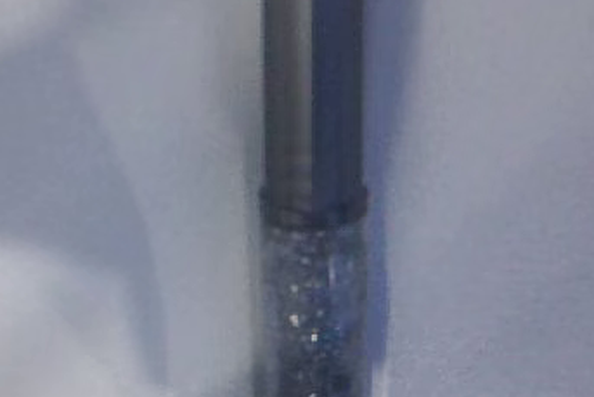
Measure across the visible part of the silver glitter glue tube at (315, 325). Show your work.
Physical size ≈ 1.4 cm
Opposite edges: (265, 325), (362, 325)
Apparent size = 362 − 265 = 97 px
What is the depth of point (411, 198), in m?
0.117
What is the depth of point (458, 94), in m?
0.111
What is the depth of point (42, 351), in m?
0.127
